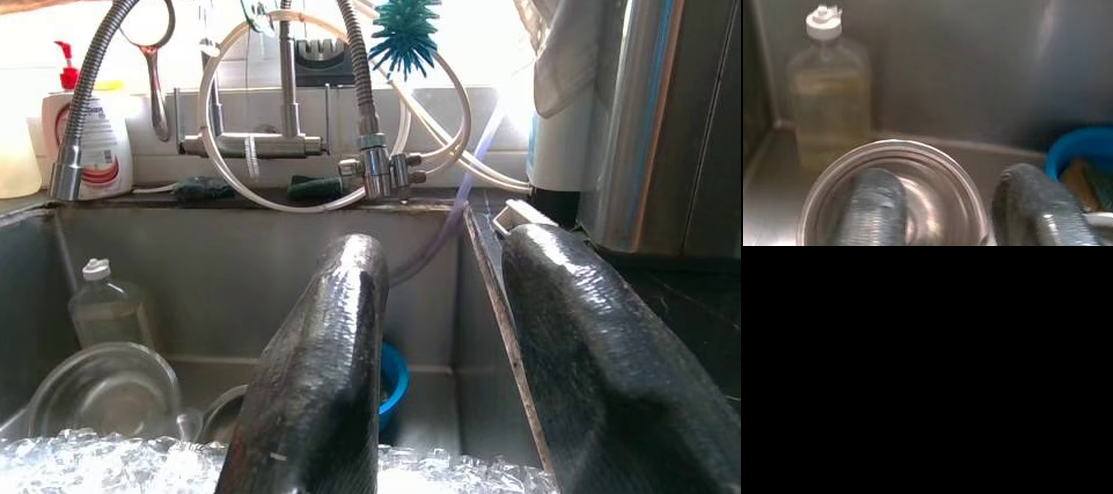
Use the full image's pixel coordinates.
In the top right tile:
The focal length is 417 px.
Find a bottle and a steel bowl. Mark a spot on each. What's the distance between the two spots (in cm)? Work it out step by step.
Bottle: pixel (827, 87), depth ≈ 36.2 cm
Steel bowl: pixel (917, 213), depth ≈ 35.0 cm
Gap across the image ≈ 13.4 cm
Depth gap = 36.2 - 35.0 = 1.2 cm
Straight-line distance = √(gap across the image² + depth gap²) = √(13.4² + 1.2²) = 13.5 cm
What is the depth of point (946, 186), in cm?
35.6
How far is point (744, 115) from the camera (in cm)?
38.5
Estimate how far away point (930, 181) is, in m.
0.36
